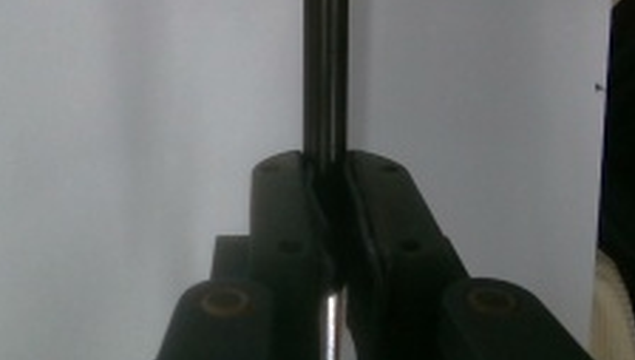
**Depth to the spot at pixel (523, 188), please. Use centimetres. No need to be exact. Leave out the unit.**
17

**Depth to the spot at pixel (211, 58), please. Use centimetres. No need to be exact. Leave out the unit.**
16

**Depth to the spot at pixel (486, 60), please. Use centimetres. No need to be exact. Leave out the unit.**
17

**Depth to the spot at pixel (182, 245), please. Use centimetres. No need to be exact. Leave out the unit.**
15

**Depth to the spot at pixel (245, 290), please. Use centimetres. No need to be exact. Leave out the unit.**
7

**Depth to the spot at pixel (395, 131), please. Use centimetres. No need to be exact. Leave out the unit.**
16

